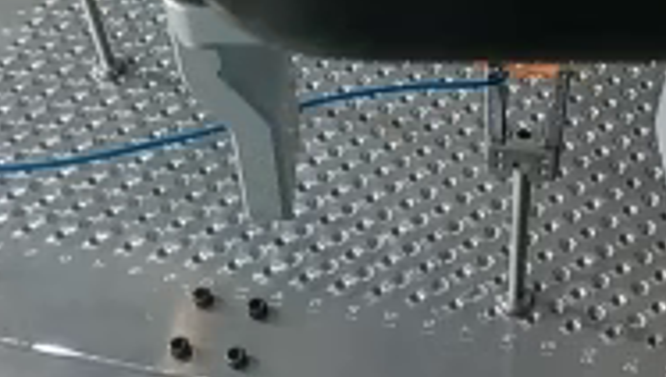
(1) Which is nearer to the camera, would you say: the spot at (147, 16) or the post at (514, 243)?
Solution: The post at (514, 243)
(2) depth from camera for the spot at (251, 368)
Give it in inches. Round it. Write numbers in words.
Solution: Twenty-one inches
(3) nearer the camera? the spot at (525, 144) or the spot at (592, 222)
Solution: The spot at (525, 144)
(4) If I'm looking through this camera, how far away is the spot at (133, 215)? Give it in inches. Round it. Write numbers in words.
Solution: Twenty-four inches
